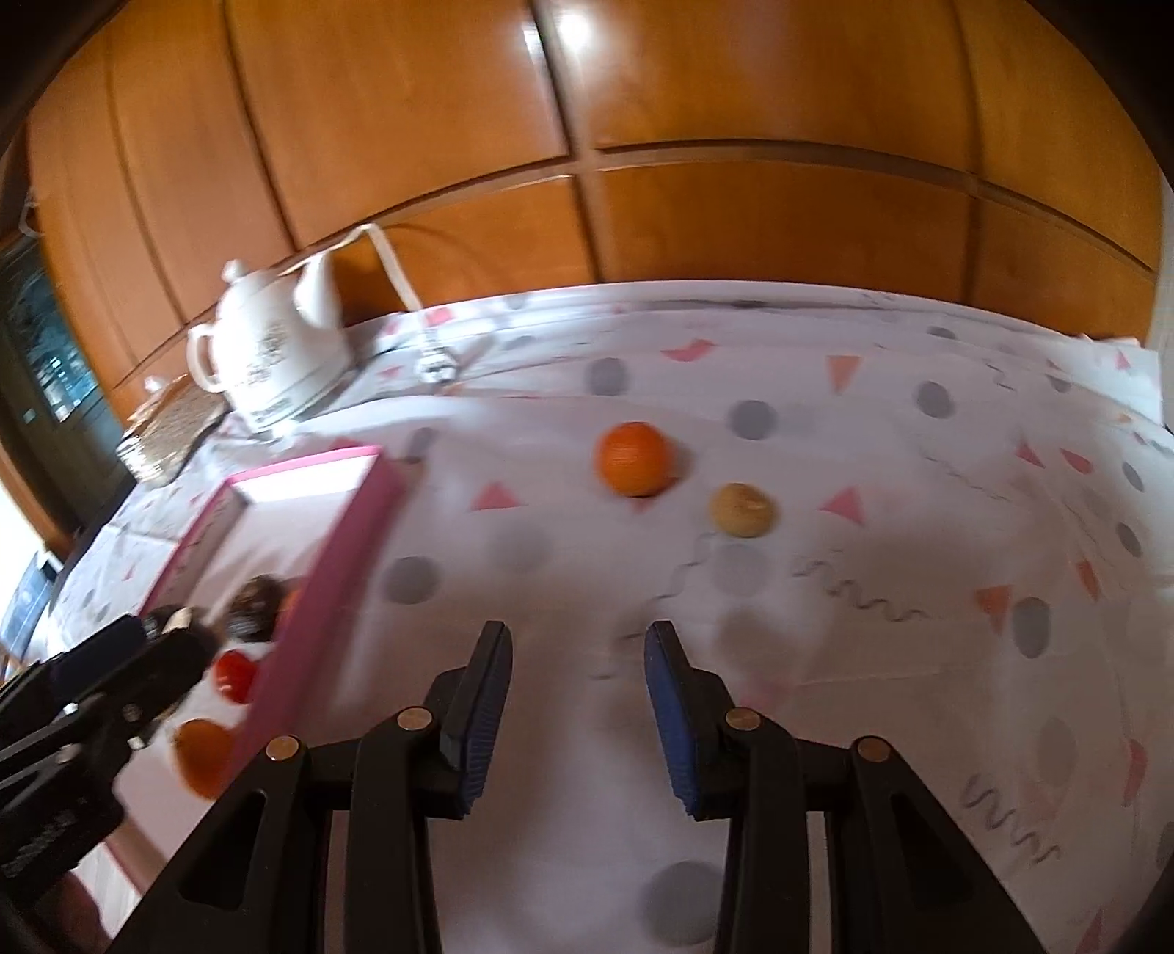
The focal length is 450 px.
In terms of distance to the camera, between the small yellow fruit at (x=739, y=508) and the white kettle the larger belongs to the white kettle.
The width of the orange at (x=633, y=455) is 0.04m.
